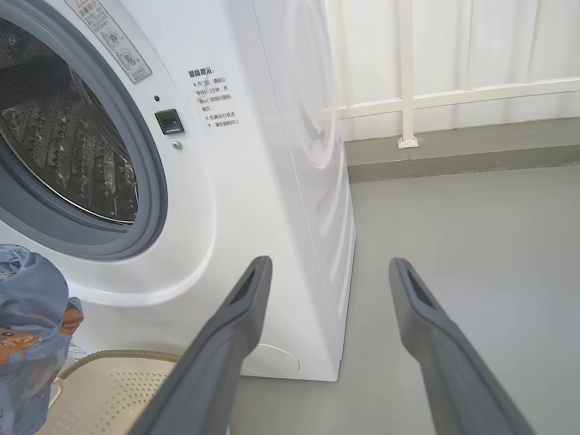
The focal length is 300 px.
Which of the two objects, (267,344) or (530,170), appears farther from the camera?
(530,170)

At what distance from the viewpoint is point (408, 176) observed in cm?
97.9

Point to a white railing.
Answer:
(478, 90)

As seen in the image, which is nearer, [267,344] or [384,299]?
[267,344]

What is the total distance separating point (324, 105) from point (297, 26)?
0.454 ft

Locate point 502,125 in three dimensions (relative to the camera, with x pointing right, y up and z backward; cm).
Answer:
(77.4, 33.5, -100.4)

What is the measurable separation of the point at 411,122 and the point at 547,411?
846mm

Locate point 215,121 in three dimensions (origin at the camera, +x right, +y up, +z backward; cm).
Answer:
(-6.1, 7.9, -25.3)

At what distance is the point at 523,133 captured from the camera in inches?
36.79

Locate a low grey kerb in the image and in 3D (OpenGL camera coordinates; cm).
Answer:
[539, 138], at (80.8, 25.7, -87.5)

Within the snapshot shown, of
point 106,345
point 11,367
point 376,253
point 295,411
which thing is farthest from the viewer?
point 376,253

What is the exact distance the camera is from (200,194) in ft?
1.065

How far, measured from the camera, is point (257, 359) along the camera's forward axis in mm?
472

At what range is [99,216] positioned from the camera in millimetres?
496

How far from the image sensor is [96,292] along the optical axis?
0.481m

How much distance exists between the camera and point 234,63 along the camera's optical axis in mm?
222

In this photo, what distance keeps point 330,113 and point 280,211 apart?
29.6 cm

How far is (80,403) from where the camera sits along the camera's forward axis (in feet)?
1.622

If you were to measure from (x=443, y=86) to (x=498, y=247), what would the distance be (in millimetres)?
571
